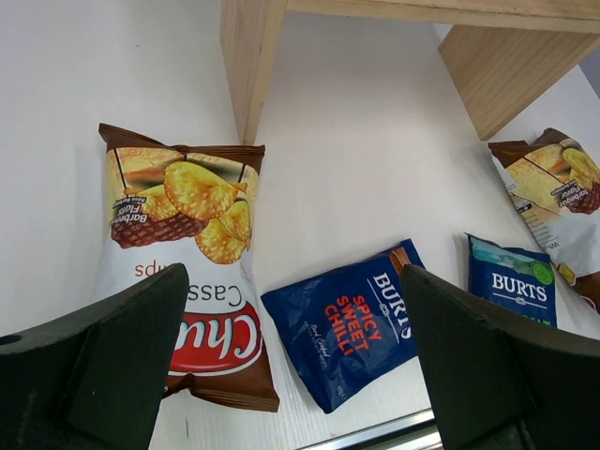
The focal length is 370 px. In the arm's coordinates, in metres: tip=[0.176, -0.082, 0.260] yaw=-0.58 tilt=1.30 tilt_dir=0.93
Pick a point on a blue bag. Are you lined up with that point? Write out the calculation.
Blue bag: pixel (340, 319)
Going straight down, the gripper lands at: (246, 338)
Error right in the picture ≈ 0.100 m
Error up in the picture ≈ 0.028 m
Picture right, in the arm's axes = (cos(yaw), sin(yaw)) = (cos(-0.58), sin(-0.58)) = (0.836, -0.548)
Picture up, in the arm's axes = (-sin(yaw), cos(yaw)) = (0.548, 0.836)
Move = error right · picture right + error up · picture up = 0.100 · (0.836, -0.548) + 0.028 · (0.548, 0.836) = (0.099, -0.031) m
Goal = tip + move = (0.176, -0.082) + (0.099, -0.031) = (0.275, -0.113) m
Distance to move = √(0.099² + (-0.031)²) = 0.104 m
Lined up (within 0.02 m)? 0.104 ≥ 0.02, so no
